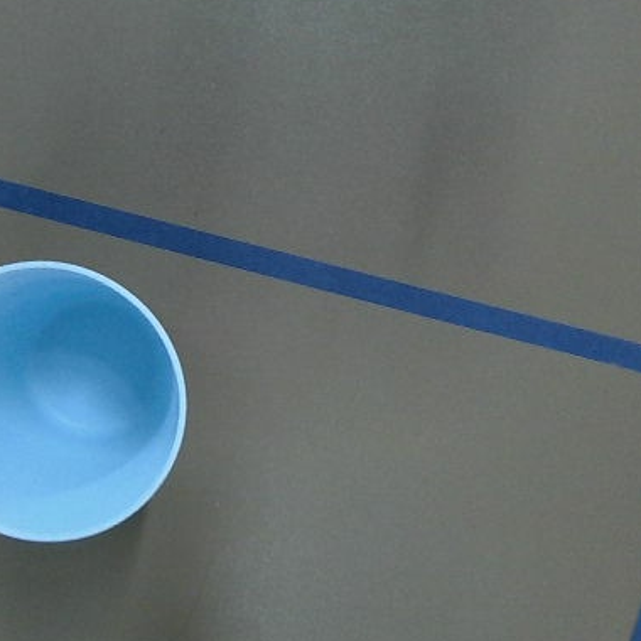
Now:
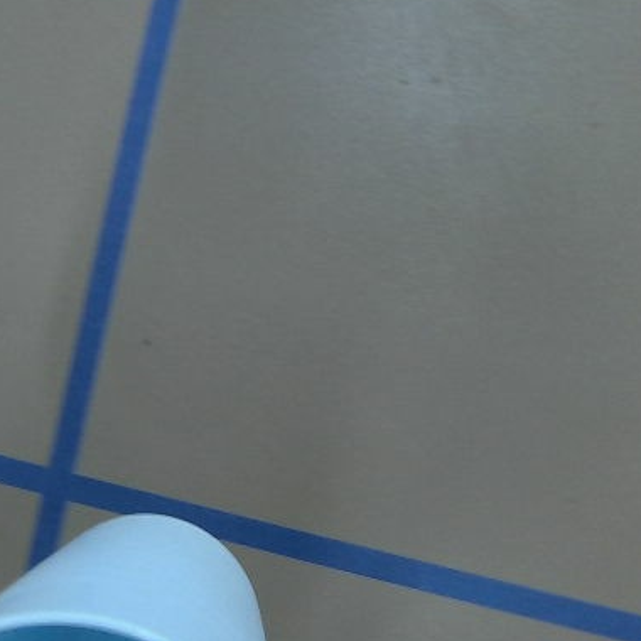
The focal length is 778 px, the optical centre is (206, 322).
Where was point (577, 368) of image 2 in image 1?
[175, 8]
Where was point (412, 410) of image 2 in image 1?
[23, 45]
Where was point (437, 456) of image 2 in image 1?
[45, 89]
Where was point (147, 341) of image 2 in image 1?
out of view
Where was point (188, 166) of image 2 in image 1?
out of view
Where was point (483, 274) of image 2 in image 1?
out of view
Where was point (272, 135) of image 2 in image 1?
out of view
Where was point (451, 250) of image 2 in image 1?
out of view
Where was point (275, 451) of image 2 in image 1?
out of view
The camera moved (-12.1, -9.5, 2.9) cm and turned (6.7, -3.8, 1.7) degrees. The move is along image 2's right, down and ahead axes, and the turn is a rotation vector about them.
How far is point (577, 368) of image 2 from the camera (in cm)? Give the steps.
Match in image 1: (175, 8)
Lens distortion: small
Corrected for the turn = (175, 8) rotated by (-6.7, 3.8, -1.7) degrees = (219, 110)
Disparity in x = 219 - 577 = -358 px
Pixels from centre = 219 - 206 = 13 px
Depth = (focal length * move right - pixels from centre * move ahead) / disparity = (778 * (-12.1) - 13 * 2.9) / (-358) = (-9413.8 - 37.7) / (-358) = -9451.5 / (-358) = 26.4 cm
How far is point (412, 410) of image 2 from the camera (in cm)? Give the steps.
Match in image 1: (23, 45)
Lens distortion: small
Corrected for the turn = (23, 45) rotated by (-6.7, 3.8, -1.7) degrees = (75, 151)
Disparity in x = 75 - 412 = -337 px
Pixels from centre = 75 - 206 = -131 px
Depth = (focal length * move right - pixels from centre * move ahead) / disparity = (778 * (-12.1) - (-131) * 2.9) / (-337) = (-9413.8 - (-379.9)) / (-337) = -9033.9 / (-337) = 26.8 cm
